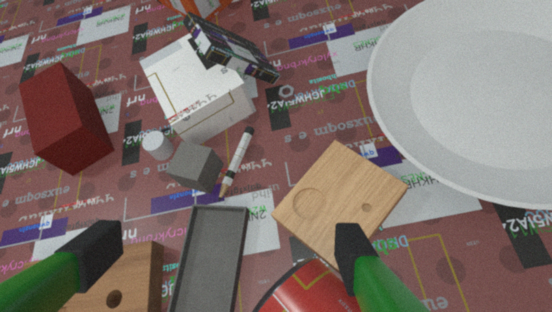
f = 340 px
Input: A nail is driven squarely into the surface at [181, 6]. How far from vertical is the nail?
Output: approx. 90°
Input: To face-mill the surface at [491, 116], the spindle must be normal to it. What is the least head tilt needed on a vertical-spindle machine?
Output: approx. 0°
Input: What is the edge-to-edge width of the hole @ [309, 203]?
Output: approx. 3.1 centimetres
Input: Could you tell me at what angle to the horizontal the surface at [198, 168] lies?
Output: approx. 1°
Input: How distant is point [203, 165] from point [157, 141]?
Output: approx. 7.4 centimetres
